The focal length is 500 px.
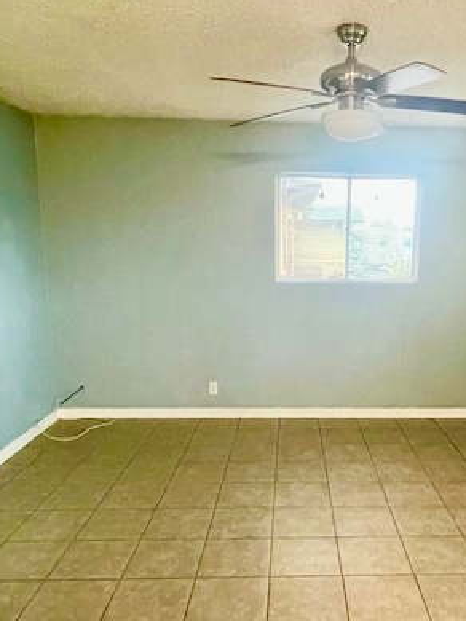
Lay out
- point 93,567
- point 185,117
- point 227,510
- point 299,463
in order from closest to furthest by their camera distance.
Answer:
point 93,567 → point 227,510 → point 299,463 → point 185,117

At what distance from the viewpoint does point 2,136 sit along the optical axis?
393 cm

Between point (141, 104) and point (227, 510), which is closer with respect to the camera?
point (227, 510)

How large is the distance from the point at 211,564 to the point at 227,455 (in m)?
1.28

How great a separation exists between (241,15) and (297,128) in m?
1.94

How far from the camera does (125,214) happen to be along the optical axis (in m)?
4.34

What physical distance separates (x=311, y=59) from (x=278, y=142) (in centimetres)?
147

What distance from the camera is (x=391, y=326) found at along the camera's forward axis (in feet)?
13.6

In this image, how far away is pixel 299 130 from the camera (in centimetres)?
407

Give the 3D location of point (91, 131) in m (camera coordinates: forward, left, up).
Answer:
(4.32, 1.02, 1.35)

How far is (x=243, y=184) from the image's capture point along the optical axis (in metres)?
4.20

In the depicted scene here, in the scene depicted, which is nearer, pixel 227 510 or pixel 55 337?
pixel 227 510

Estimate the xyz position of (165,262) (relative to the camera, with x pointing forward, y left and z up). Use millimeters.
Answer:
(4334, 491, 357)

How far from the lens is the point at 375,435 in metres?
3.86

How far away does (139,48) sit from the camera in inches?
106

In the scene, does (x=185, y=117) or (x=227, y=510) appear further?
(x=185, y=117)

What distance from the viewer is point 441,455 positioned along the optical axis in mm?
3388

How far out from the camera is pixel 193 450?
374 cm

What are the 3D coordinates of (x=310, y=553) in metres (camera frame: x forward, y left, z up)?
(2.37, -0.40, -1.21)

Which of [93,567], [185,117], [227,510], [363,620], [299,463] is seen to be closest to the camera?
[363,620]

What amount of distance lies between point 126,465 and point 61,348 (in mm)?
1366

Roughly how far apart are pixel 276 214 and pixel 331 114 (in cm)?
179

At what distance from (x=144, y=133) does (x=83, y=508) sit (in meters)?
2.82
